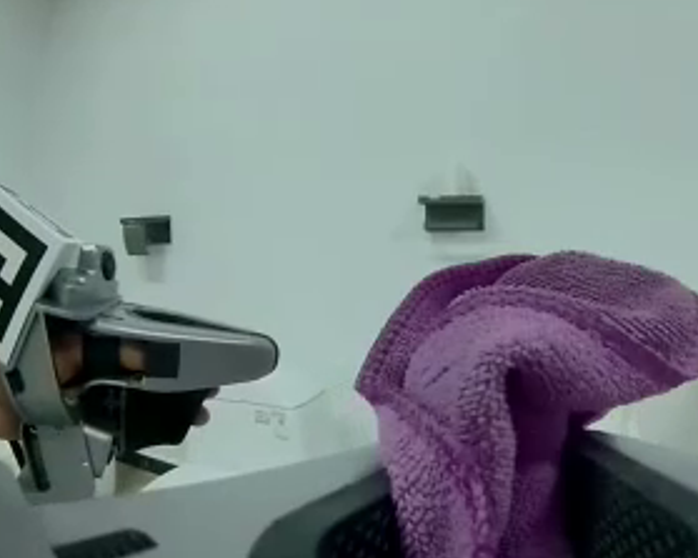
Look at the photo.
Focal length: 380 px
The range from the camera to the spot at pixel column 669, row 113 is 71 cm.
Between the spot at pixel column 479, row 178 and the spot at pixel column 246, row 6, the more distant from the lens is the spot at pixel column 246, row 6.
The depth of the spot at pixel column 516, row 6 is 85 cm.
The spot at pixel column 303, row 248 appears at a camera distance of 121 cm.
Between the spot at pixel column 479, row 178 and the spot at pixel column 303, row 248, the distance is 56 cm.
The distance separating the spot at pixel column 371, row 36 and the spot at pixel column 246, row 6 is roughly 51 cm.
